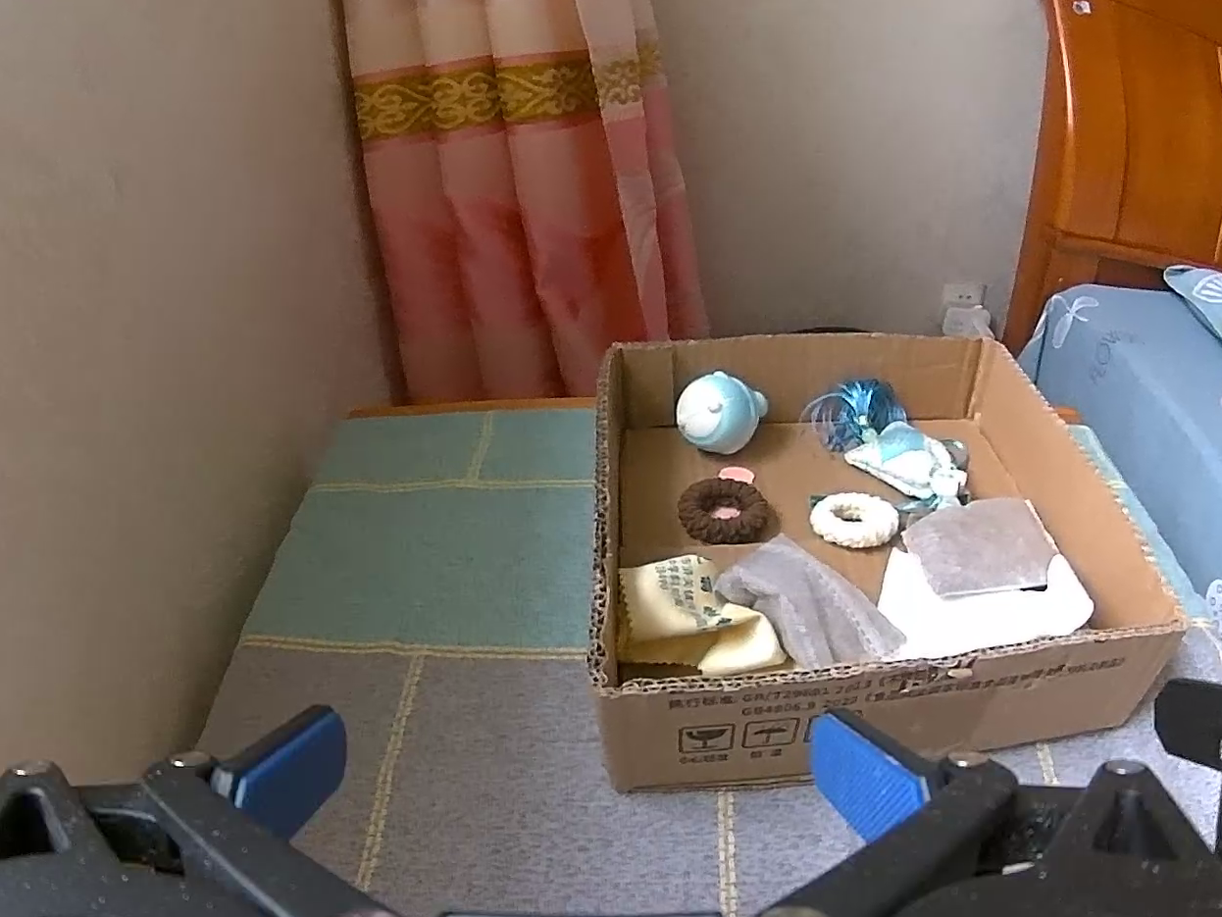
1. Is the blue tasselled fabric charm neither right of the centre nor in the exact middle of the photo?
no
2. Assuming grippers parked at each side edge of the image and the closer one picks things up, will the right gripper pick up the blue tasselled fabric charm?
yes
